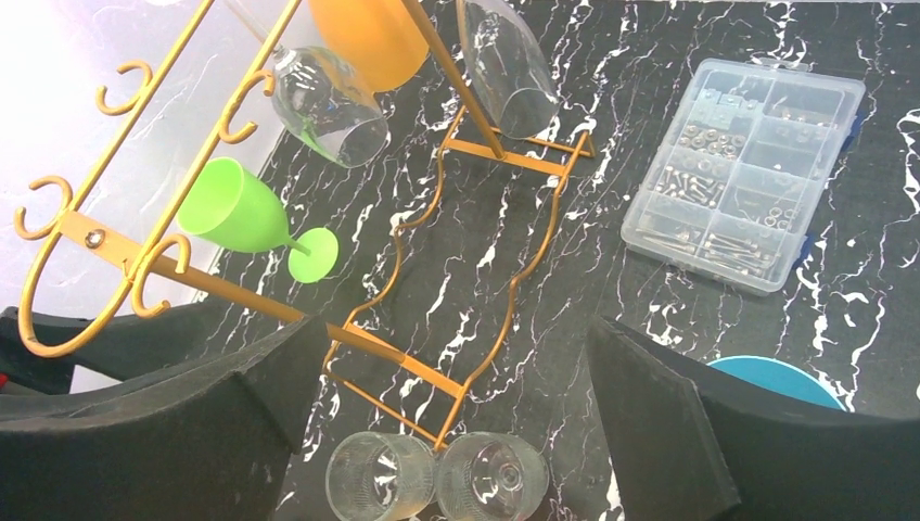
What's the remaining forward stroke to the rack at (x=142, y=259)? 4.3 cm
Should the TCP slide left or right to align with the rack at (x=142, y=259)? left
